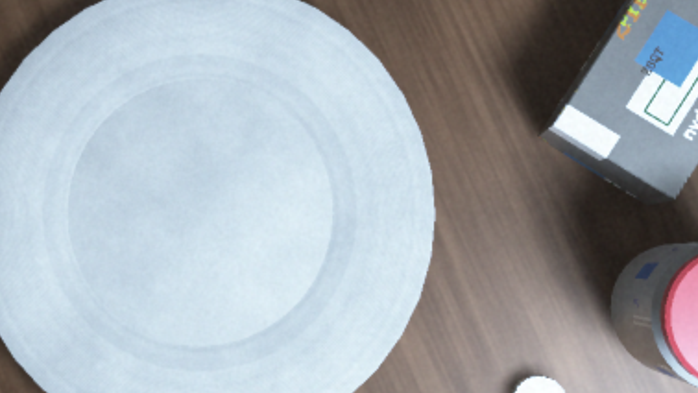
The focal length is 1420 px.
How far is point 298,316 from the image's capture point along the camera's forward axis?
2.508 ft

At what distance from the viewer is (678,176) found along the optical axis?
0.700 m

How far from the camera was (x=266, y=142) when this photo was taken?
0.771m

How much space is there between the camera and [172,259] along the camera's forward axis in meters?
0.769

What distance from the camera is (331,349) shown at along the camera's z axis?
75.7 cm

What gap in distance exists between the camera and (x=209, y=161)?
771mm

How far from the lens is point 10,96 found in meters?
0.763

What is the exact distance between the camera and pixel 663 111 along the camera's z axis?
2.301 feet

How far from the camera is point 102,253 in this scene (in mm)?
770

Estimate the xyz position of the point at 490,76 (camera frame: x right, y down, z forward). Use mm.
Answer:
(76, -65, 774)
